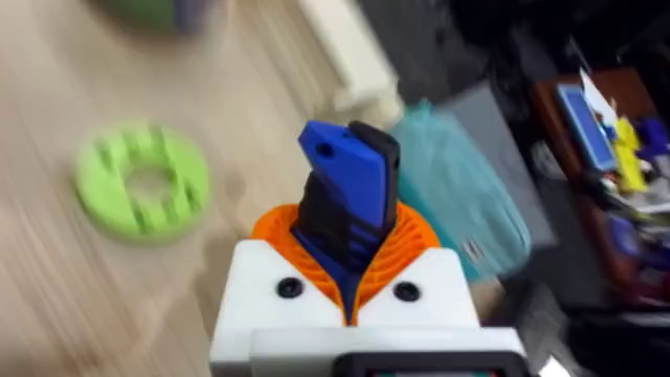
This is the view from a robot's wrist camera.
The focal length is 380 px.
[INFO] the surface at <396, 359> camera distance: 100mm
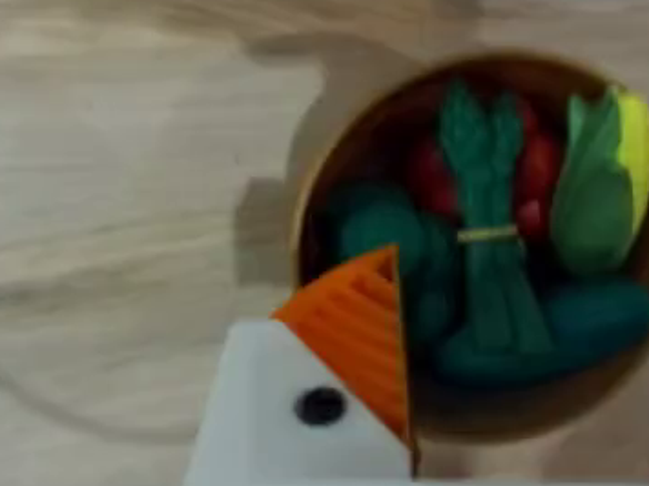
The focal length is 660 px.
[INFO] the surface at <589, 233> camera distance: 222mm
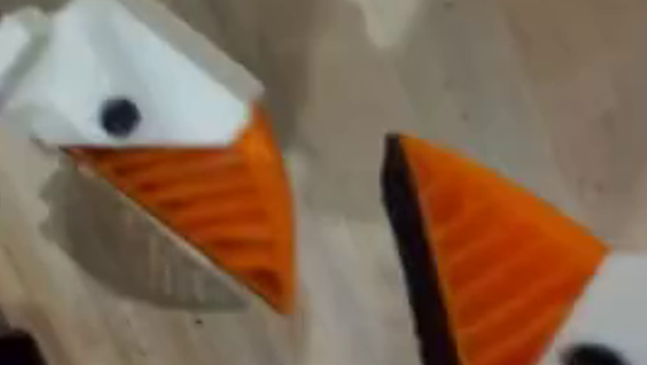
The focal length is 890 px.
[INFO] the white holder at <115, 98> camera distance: 213mm
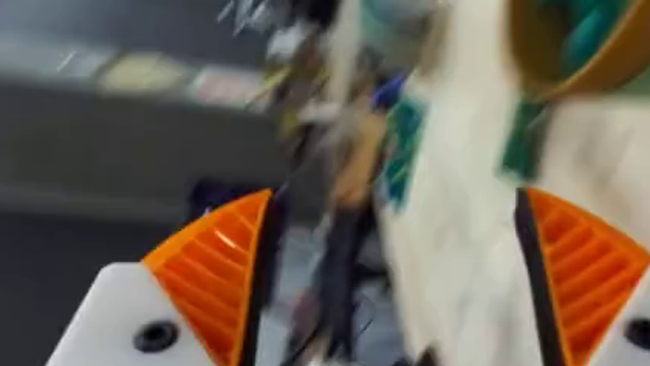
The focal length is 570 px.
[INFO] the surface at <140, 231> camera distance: 4173mm
